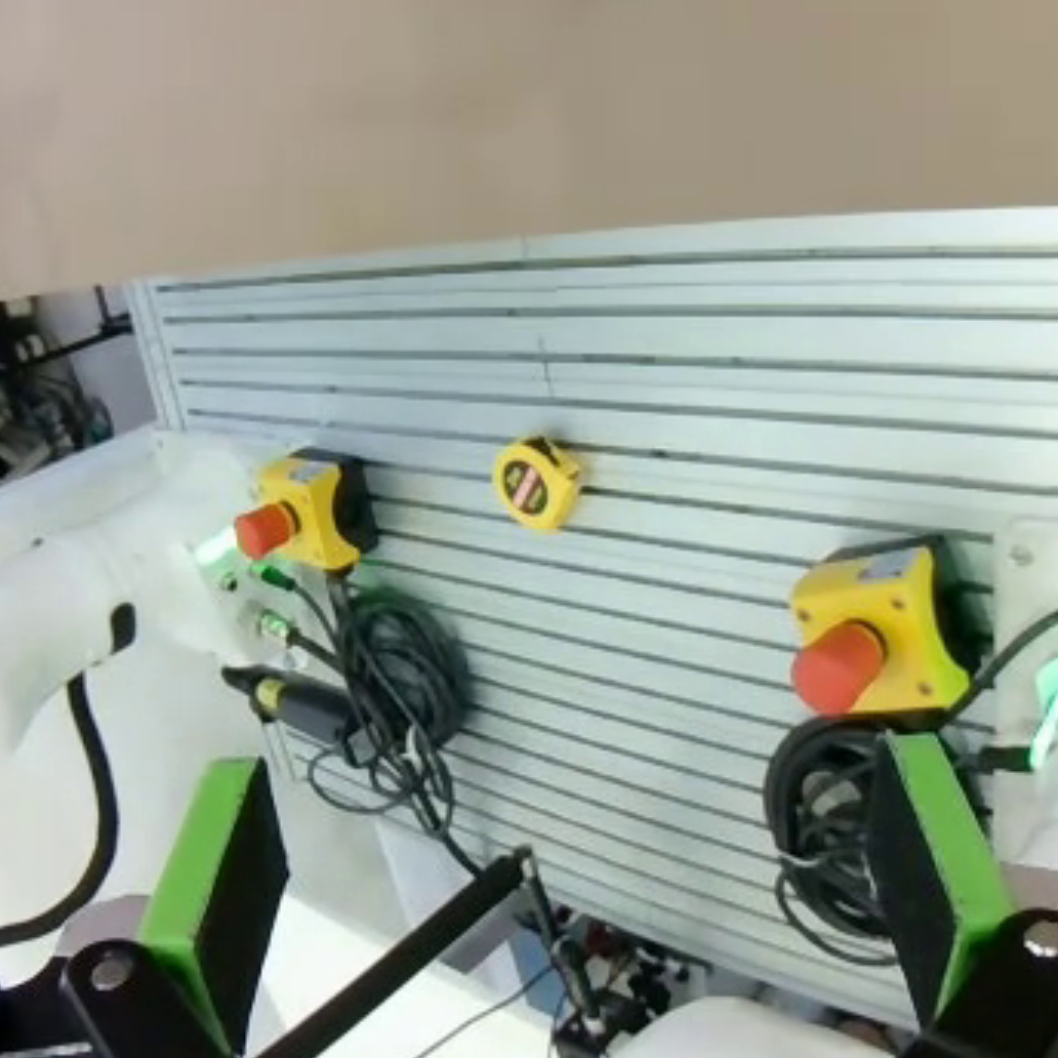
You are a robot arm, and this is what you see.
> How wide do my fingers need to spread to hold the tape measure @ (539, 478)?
My estimate is 6.3 cm.
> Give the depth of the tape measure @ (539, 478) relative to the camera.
Depth: 72.4 cm.
